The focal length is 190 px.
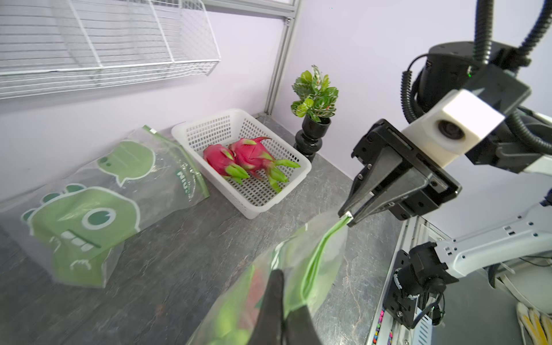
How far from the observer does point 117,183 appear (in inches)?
15.26

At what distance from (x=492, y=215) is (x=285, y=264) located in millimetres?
845

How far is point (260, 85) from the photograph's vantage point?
2.805ft

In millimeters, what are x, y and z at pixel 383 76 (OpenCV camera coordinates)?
(344, -287, 636)

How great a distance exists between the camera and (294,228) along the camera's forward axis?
55.5 cm

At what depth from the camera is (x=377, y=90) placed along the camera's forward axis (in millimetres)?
660

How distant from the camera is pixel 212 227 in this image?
49.0cm

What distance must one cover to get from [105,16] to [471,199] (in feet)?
3.506

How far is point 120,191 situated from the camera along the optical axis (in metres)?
0.385

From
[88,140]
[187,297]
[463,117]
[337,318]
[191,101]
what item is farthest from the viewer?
[191,101]

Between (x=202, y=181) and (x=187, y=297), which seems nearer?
(x=187, y=297)

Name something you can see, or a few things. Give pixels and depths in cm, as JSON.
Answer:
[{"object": "empty dinosaur-printed bag", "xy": [89, 214], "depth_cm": 33.9}, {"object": "white basket", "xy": [238, 118], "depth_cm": 69.5}]

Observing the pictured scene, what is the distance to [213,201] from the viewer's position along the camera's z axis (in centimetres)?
53.8

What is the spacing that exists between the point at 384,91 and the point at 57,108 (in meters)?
0.863

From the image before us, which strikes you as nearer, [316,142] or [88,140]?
[88,140]

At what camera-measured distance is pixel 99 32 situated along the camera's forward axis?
38.3 centimetres

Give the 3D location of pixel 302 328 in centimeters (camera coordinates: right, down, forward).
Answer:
(0.8, 4.8, 6.2)

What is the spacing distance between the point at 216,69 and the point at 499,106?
2.252 feet
